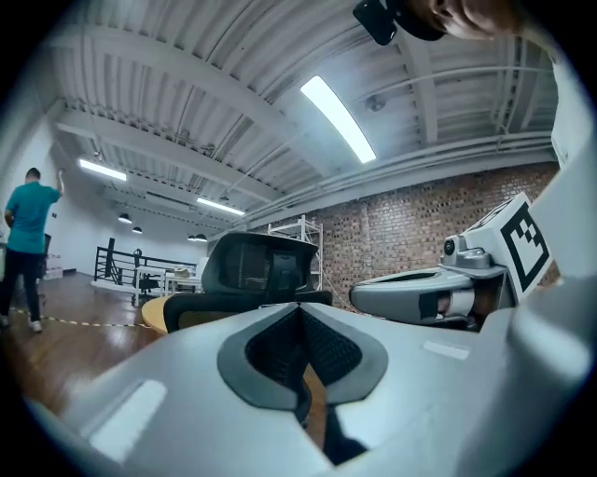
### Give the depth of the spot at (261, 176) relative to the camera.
It's roughly 3.03 meters from the lens.

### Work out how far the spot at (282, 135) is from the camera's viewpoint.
I'd say 1.62 meters.

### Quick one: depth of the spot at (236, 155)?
The spot at (236, 155) sits about 2.34 meters away.

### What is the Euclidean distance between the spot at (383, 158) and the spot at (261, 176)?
It comes to 2.56 meters.

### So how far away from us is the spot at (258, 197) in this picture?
Somewhere near 3.26 meters.

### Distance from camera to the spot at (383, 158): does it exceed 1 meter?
Yep

